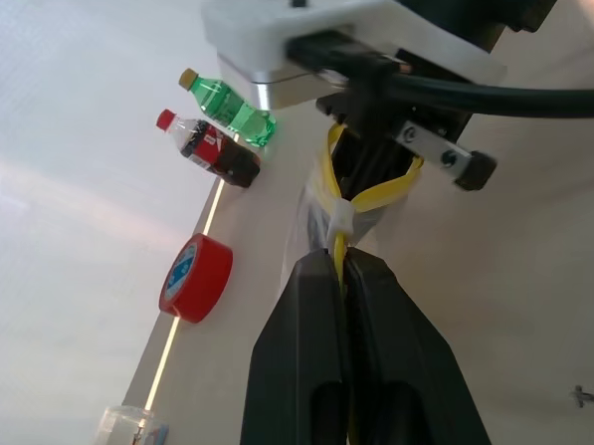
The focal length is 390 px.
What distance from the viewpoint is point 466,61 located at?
13.6cm

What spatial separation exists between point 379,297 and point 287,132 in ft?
1.765

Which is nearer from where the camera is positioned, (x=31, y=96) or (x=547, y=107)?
(x=547, y=107)

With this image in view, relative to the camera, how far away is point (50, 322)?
73.7 centimetres

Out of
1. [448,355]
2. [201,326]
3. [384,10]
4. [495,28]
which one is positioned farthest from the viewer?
[201,326]

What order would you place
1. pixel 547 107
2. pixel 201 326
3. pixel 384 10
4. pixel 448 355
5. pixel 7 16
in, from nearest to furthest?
pixel 448 355 < pixel 547 107 < pixel 384 10 < pixel 201 326 < pixel 7 16

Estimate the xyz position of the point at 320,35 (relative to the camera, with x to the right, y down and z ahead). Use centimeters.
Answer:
(0.7, -5.5, 11.6)

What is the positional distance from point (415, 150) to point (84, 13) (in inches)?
34.14

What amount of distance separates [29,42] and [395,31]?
2.902 ft

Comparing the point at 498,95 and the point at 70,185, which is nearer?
the point at 498,95

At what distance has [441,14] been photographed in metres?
0.137

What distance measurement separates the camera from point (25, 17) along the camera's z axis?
73.6 centimetres

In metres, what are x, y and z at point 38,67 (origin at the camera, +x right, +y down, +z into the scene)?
(-0.507, -0.305, 0.768)

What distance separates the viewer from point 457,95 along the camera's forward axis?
0.093m

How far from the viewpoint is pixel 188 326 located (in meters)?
0.526

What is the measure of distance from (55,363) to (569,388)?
836 mm

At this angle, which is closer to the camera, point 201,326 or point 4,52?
point 201,326

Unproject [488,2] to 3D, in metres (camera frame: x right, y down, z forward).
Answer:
(0.068, -0.078, 0.139)

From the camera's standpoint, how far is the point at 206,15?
0.131 metres

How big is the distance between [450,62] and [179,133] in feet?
1.656

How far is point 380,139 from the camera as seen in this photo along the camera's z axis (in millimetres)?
146

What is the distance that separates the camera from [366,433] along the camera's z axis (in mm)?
65

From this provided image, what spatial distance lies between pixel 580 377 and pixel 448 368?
0.101 meters
